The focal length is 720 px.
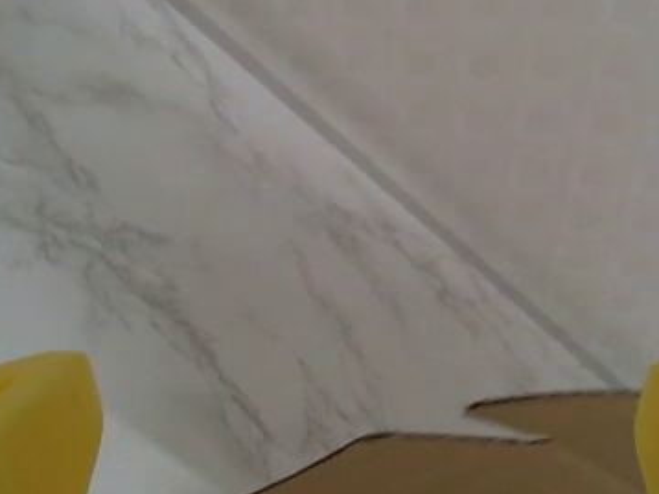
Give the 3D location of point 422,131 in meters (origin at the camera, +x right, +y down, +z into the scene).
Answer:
(0.076, -0.094, 0.579)

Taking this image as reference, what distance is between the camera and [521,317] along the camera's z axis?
618 mm

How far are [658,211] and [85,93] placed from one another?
0.432 metres

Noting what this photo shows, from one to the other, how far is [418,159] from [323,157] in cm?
9.4

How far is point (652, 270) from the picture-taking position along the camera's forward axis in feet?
1.971

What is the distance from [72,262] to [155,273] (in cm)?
4.6

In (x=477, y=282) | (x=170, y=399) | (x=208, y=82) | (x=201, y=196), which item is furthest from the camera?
(x=477, y=282)

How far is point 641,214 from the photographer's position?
22.26 inches

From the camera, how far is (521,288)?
642 millimetres

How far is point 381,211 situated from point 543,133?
0.139m

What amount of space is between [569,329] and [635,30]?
294mm

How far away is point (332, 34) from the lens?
0.542m

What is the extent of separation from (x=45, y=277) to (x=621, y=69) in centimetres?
39.2

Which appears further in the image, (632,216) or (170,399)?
(632,216)

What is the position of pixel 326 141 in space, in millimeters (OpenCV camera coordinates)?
(-2, -83, 561)

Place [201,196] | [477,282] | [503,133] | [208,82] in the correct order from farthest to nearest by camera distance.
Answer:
[477,282] > [503,133] > [208,82] > [201,196]

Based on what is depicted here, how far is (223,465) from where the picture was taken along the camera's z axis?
0.386 m

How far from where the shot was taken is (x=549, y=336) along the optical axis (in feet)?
2.080

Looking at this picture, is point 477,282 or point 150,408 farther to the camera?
point 477,282

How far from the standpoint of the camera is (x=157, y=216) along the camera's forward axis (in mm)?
429

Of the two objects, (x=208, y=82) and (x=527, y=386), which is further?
(x=527, y=386)

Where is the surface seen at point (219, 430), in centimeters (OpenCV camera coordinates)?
(-5.7, 9.5, 39.3)

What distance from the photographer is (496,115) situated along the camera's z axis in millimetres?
545
